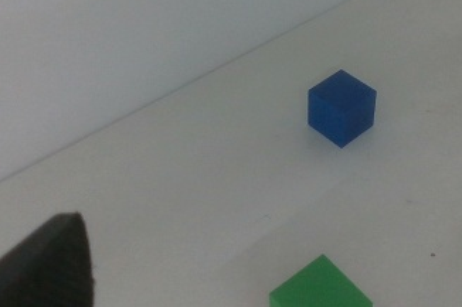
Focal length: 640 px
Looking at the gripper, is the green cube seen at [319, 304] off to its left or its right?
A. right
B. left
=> A
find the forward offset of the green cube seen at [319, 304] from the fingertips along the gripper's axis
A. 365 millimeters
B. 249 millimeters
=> B
